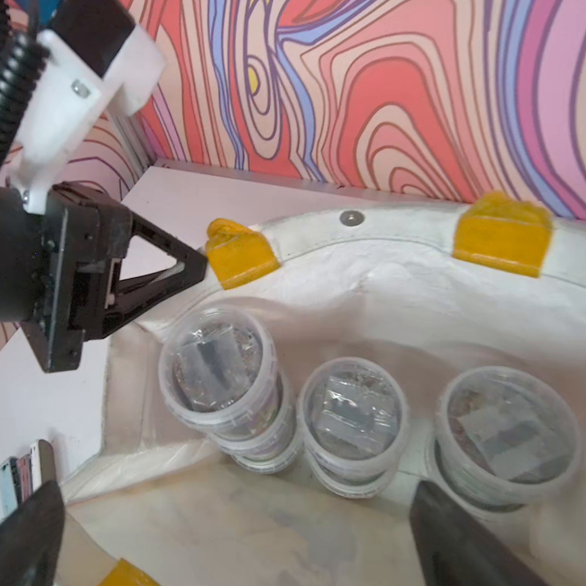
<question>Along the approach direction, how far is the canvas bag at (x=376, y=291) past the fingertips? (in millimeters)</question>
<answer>About 176 mm.</answer>
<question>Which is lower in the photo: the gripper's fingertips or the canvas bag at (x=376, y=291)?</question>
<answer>The gripper's fingertips.</answer>
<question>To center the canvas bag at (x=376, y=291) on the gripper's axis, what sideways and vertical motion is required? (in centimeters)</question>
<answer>Right 9.6 cm, down 3.7 cm.</answer>
